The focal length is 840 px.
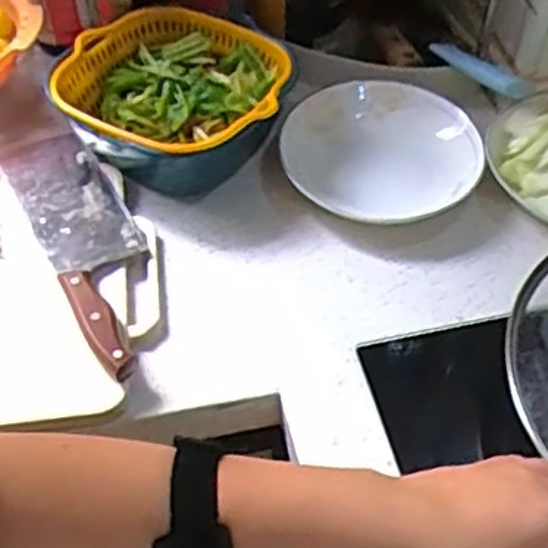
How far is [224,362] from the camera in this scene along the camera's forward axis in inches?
27.60

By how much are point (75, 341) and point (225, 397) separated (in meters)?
0.127

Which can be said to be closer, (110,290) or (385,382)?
(110,290)

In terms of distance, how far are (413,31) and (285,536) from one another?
79.2 cm

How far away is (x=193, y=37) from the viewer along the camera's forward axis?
84.7cm

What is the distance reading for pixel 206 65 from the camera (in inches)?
32.93

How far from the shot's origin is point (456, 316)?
0.720 m

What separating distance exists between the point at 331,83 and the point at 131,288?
12.25 inches

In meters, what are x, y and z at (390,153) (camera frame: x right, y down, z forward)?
(0.111, -0.115, 0.807)

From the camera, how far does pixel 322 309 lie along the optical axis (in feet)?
2.367

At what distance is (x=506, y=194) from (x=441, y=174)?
0.209 ft

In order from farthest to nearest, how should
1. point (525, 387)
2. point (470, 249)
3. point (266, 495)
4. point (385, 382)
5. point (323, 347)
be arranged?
1. point (385, 382)
2. point (470, 249)
3. point (323, 347)
4. point (525, 387)
5. point (266, 495)

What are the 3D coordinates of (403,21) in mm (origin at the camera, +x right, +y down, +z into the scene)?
(155, -301, 1020)

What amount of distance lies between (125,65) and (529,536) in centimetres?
62.2

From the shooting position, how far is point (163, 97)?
81.9 centimetres

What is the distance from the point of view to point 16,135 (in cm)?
86.4

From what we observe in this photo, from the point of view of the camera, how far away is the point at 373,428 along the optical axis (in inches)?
26.46

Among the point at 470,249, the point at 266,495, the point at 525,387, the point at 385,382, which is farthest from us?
the point at 385,382

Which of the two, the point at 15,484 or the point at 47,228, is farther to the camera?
the point at 47,228

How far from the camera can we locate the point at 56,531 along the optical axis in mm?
385

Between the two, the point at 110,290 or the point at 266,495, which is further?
the point at 110,290

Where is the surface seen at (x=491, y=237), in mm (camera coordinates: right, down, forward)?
(201, -34, 772)

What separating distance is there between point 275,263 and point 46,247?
20.1cm
